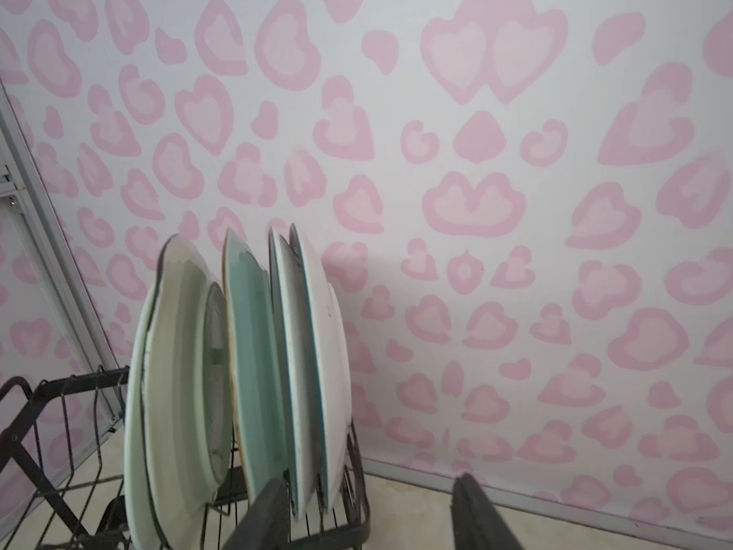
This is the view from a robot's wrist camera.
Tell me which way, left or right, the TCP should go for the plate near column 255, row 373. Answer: Left
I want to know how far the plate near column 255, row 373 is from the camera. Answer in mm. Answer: 182 mm
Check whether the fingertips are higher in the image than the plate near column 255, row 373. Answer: No
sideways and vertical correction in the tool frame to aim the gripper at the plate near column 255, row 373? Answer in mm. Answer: Left by 58 mm, down by 27 mm
